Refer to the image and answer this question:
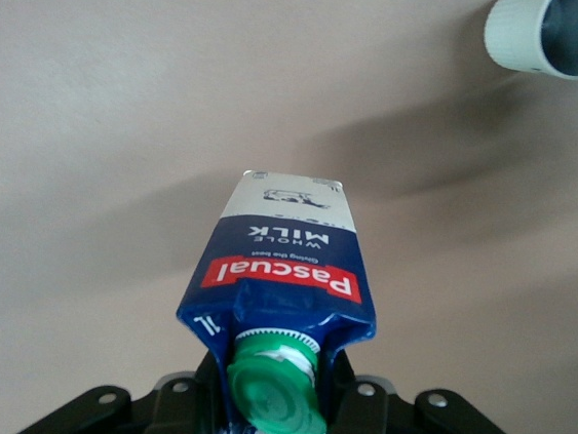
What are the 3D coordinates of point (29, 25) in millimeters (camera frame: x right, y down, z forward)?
(-243, -180, 380)

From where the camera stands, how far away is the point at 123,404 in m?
0.109

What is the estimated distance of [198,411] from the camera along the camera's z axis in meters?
0.105

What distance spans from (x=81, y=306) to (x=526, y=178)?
0.559 meters

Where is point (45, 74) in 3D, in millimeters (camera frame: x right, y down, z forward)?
(-238, -140, 398)

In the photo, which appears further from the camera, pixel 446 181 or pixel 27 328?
pixel 27 328

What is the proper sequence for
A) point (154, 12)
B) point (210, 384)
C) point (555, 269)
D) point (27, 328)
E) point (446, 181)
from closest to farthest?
point (210, 384)
point (154, 12)
point (446, 181)
point (555, 269)
point (27, 328)

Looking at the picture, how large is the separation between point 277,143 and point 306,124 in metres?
0.036

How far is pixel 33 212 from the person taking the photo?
458 millimetres

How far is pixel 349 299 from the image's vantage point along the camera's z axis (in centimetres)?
13.7

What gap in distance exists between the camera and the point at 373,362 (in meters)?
0.549

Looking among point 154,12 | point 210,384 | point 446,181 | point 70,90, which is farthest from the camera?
point 446,181

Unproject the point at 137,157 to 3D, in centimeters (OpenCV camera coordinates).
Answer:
(-16.2, -6.4, 43.2)

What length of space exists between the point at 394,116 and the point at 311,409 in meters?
0.352

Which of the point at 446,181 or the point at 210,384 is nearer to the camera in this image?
the point at 210,384

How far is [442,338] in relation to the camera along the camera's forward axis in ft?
1.745

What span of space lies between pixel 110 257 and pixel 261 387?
0.415m

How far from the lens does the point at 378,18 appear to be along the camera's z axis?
0.376 metres

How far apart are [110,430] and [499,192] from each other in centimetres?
45.5

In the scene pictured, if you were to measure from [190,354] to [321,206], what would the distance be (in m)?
0.412

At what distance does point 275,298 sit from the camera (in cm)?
13.2

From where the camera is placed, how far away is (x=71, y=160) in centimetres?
43.3

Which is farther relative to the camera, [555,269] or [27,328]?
[27,328]
